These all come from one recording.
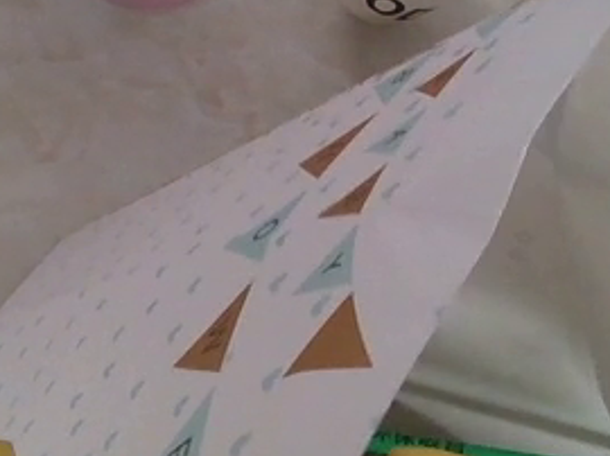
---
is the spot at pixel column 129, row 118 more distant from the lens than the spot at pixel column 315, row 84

no

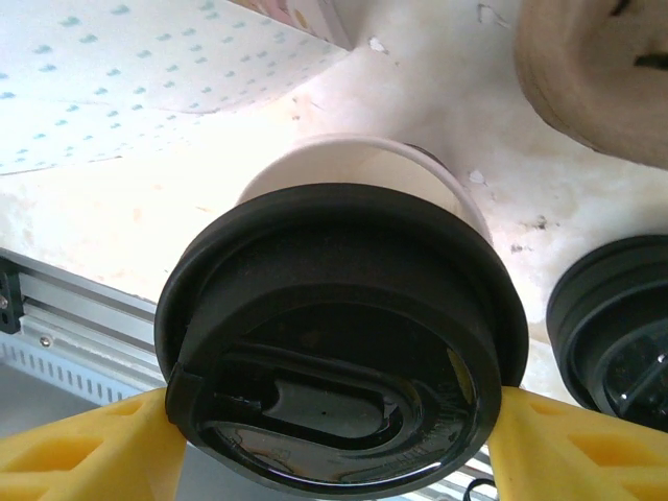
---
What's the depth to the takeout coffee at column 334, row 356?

about 8.3 cm

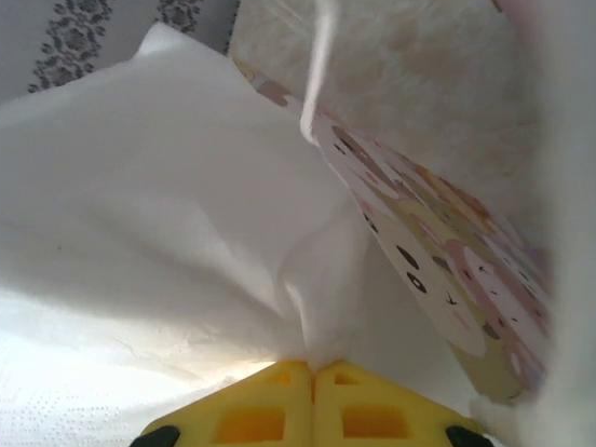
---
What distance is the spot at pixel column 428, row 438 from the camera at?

about 6.0 cm

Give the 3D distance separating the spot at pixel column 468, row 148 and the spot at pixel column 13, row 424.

about 36.1 cm

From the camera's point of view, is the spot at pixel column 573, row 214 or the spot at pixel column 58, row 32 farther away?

the spot at pixel column 58, row 32

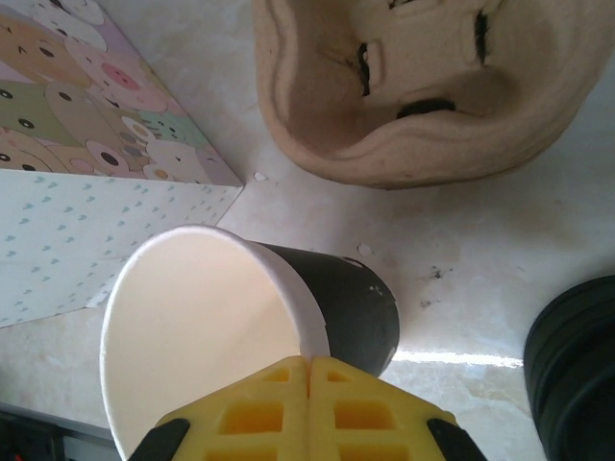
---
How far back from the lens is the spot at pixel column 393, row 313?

about 19.0 cm

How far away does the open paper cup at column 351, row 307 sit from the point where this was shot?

about 13.2 cm

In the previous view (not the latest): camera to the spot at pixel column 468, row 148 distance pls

about 37.0 cm

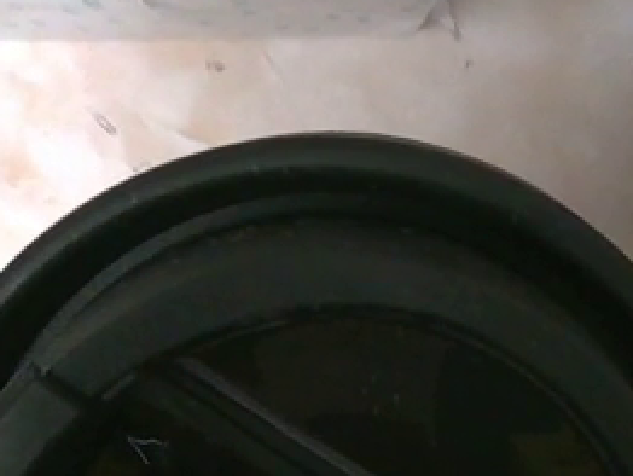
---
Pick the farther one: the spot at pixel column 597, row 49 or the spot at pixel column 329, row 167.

the spot at pixel column 597, row 49

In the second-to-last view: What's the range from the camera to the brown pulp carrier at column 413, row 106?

about 15.1 cm

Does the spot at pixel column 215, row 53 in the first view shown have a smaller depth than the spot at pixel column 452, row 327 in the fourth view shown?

no

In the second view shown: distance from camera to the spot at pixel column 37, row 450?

about 6.8 cm

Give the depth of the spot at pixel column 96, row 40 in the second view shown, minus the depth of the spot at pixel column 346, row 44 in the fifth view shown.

-14.0 cm

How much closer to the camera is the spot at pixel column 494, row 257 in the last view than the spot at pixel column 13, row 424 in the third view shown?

2.7 cm

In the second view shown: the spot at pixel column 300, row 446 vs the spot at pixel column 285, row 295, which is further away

the spot at pixel column 300, row 446

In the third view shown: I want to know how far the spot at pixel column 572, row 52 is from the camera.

about 27.9 cm

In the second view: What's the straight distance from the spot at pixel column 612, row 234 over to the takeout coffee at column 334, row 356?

about 18.1 cm

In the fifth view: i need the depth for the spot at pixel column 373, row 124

about 23.1 cm

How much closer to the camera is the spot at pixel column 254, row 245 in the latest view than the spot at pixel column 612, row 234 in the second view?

11.5 cm

